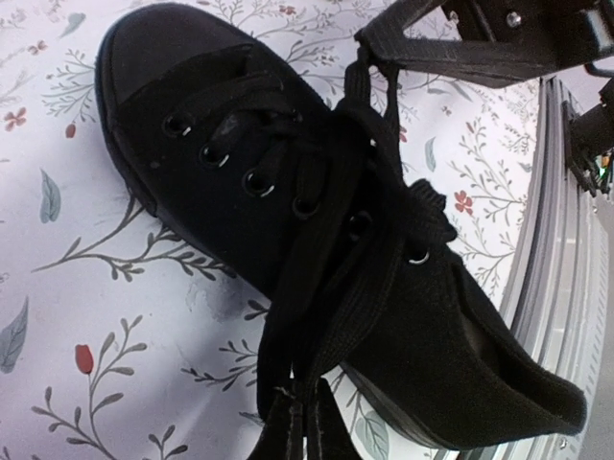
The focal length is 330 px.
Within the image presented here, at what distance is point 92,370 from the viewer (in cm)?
9.5

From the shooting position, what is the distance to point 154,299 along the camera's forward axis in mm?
113

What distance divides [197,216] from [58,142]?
9.0cm

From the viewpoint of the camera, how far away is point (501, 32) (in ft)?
0.344

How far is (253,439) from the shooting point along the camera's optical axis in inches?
4.19

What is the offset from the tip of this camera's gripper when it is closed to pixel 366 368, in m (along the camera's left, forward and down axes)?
(-0.019, 0.002, -0.007)

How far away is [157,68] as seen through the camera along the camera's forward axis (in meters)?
0.097

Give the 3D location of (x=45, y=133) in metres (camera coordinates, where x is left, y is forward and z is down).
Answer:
(0.121, 0.116, -0.043)

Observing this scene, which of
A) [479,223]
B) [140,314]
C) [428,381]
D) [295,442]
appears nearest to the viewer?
[295,442]

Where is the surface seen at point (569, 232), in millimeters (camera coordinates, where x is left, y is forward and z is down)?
(-258, 247, 7)

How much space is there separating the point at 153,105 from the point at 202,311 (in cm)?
7.7

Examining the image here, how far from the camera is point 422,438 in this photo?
105mm

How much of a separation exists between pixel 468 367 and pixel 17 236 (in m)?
0.171

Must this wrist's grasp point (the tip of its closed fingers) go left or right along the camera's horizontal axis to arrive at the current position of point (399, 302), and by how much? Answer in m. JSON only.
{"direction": "right", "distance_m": 0.026}

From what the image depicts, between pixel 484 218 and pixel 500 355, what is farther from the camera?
pixel 484 218

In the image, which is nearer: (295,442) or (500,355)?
(295,442)

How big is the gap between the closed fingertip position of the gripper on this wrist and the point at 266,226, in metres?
0.053

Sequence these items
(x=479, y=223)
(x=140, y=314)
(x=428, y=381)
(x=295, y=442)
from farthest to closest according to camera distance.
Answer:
(x=479, y=223) > (x=140, y=314) > (x=428, y=381) > (x=295, y=442)

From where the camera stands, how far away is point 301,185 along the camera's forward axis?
0.310 feet

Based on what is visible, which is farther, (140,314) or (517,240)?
(517,240)

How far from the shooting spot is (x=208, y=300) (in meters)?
0.121

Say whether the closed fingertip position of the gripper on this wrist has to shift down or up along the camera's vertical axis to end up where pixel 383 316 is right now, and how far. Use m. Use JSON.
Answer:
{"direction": "up", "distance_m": 0.027}

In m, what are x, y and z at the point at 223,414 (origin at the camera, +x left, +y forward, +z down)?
(0.030, 0.106, 0.071)

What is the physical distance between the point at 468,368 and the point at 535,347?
0.154m

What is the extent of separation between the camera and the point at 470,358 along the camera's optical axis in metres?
0.082

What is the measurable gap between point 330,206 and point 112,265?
86mm

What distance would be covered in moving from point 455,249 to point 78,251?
0.622ft
